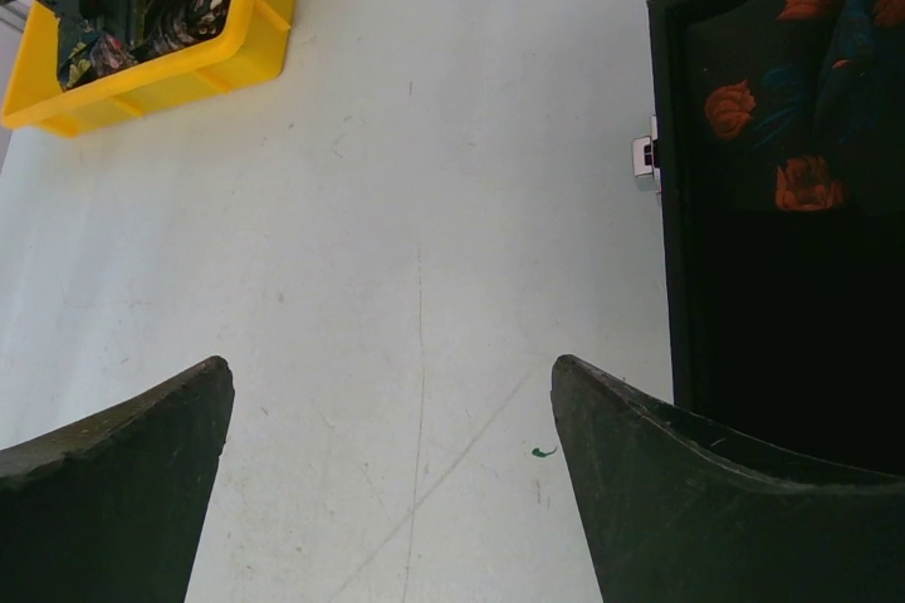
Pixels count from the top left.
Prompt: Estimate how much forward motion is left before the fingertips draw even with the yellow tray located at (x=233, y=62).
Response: 318 mm forward.

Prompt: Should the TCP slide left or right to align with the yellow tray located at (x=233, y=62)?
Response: Left, that's it.

